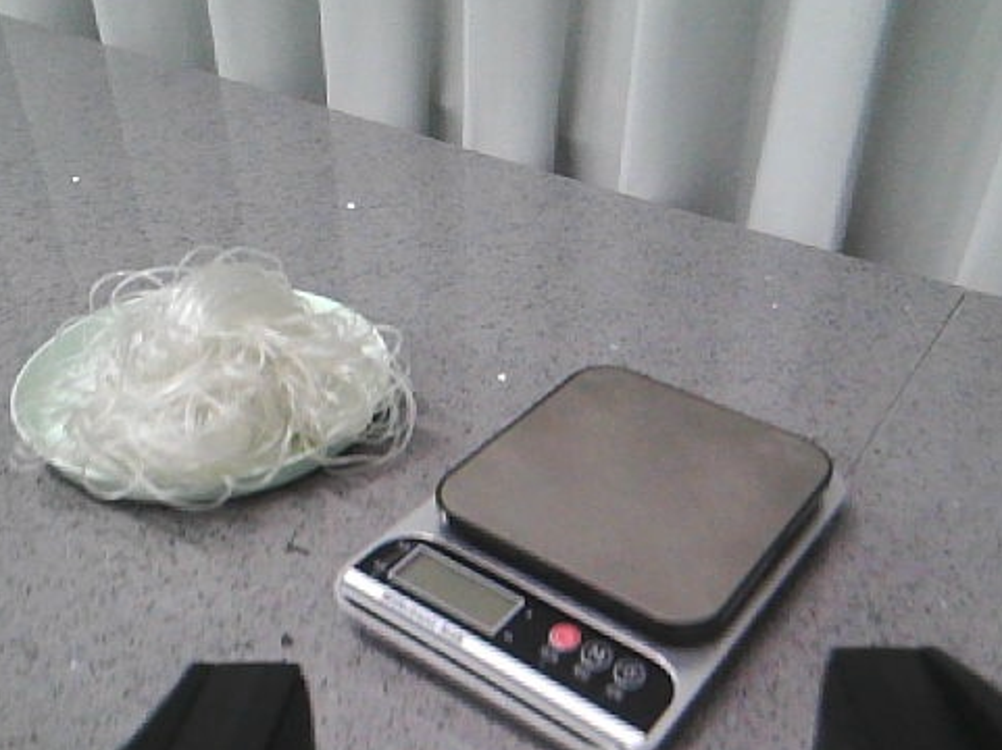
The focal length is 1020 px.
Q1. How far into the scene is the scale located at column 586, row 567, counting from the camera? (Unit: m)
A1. About 0.410 metres

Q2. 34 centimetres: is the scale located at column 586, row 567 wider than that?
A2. Nope

